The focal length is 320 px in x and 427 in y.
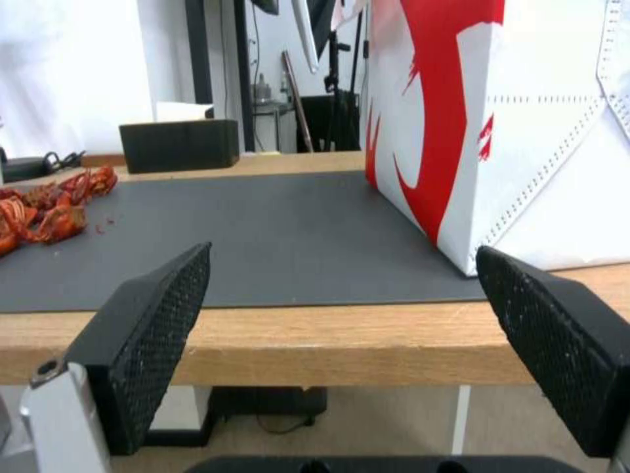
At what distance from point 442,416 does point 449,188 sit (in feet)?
3.640

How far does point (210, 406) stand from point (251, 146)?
834 millimetres

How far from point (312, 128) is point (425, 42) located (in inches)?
96.22

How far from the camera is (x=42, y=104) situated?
0.804m

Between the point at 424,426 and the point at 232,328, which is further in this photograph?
the point at 424,426

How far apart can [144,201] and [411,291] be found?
1.379 ft

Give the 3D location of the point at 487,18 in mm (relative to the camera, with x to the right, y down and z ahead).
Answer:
(103, -99, 189)

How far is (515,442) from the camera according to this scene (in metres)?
1.052

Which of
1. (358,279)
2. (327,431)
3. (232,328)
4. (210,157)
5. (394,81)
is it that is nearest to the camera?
(232,328)

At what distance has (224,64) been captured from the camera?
116.2 cm

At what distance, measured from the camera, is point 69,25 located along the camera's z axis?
754 mm

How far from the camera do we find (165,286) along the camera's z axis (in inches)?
3.59

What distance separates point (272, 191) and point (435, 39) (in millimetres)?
300

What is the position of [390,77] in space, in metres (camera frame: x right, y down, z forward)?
(0.074, -0.119, 0.314)

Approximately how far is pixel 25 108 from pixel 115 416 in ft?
3.467

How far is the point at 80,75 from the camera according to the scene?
2.491ft

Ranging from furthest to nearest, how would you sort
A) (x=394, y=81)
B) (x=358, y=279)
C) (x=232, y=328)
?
1. (x=394, y=81)
2. (x=358, y=279)
3. (x=232, y=328)

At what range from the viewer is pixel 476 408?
1160mm

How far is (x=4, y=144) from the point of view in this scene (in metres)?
0.834

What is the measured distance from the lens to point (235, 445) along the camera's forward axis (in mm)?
1088

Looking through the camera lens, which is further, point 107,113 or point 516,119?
point 107,113

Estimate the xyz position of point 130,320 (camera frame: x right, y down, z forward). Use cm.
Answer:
(-4.6, 1.5, 7.9)

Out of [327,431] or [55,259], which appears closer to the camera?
[55,259]
